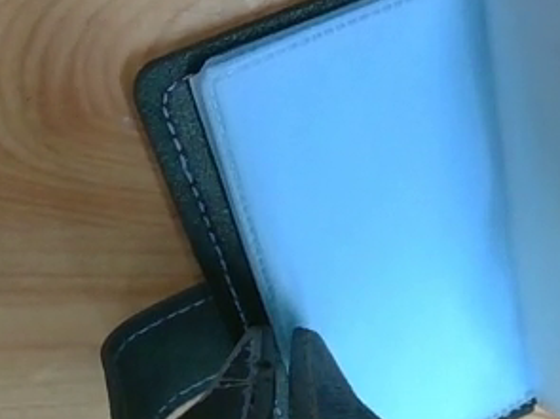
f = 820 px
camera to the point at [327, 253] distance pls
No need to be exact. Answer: About 6 inches
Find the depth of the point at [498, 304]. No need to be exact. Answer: About 6 inches
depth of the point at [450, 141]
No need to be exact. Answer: About 6 inches
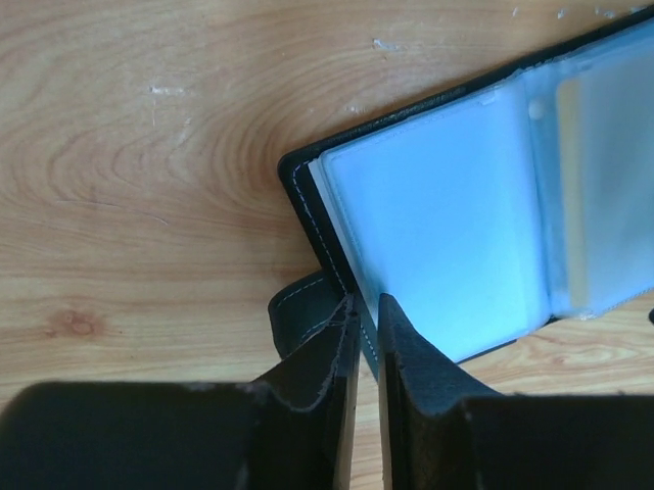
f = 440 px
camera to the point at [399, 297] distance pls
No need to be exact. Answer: About 6 inches
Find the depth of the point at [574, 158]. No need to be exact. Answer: About 5 inches
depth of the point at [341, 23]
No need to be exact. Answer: About 5 inches
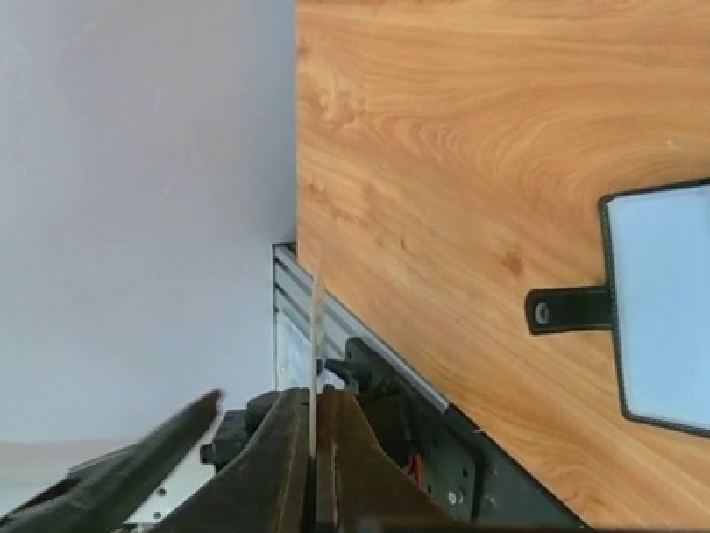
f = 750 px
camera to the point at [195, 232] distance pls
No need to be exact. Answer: About 30 inches
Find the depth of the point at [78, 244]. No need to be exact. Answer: About 28 inches
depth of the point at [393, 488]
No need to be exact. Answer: About 4 inches
